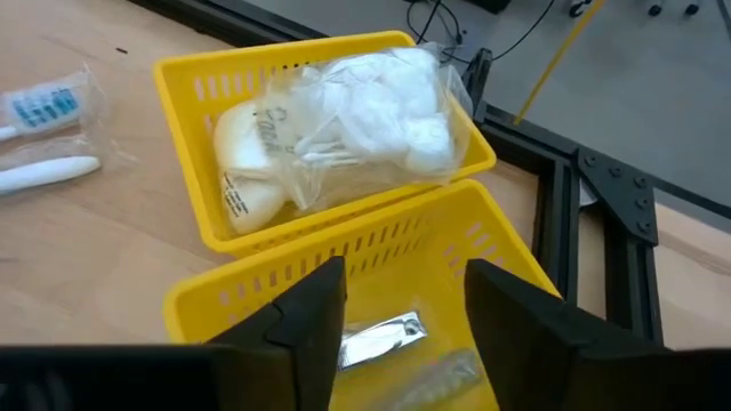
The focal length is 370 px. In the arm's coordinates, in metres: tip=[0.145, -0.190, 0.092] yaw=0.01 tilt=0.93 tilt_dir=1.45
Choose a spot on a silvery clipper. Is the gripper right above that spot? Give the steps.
Silvery clipper: at (383, 340)
Spot straight below the gripper: (359, 336)
Error right in the picture ≈ 0.012 m
Error up in the picture ≈ -0.001 m
Picture right, in the arm's axes = (cos(yaw), sin(yaw)) = (cos(0.01), sin(0.01)) = (1.000, 0.010)
Picture up, in the arm's axes = (-sin(yaw), cos(yaw)) = (-0.010, 1.000)
Move = error right × picture right + error up × picture up = 0.012 × (1.000, 0.010) + (-0.001) × (-0.010, 1.000) = (0.012, -0.001) m
Target = tip + move = (0.145, -0.190) + (0.012, -0.001) = (0.157, -0.191) m
Length of the move = √(0.012² + (-0.001)²) = 0.012 m
Lined up (within 0.02 m)? 0.012 < 0.02, so yes
